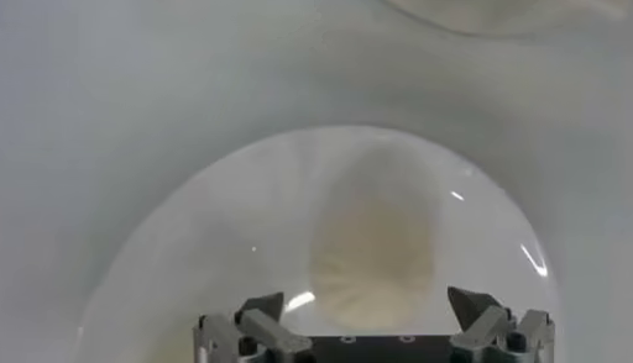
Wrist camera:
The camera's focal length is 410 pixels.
the depth at the spot at [611, 110]? Give it in mm. -> 318 millimeters.
Where along the depth axis is the spot at [178, 184], counting from the camera? Give it in mm. -> 251 millimeters.
How much is the distance from the spot at [424, 348] to the spot at [294, 82]? Give it in mm. -> 182 millimeters.
Pick the farther one: the spot at [409, 21] or the spot at [424, 348]. -> The spot at [409, 21].
Looking at this photo, what's the depth of the spot at [629, 111]? Give it in mm. -> 322 millimeters.
What depth would a depth sensor at the camera report for the spot at [0, 58]? Give it in mm. -> 238 millimeters.
what is distance of the spot at [294, 82] to the camera
Give it in mm. -> 267 millimeters.
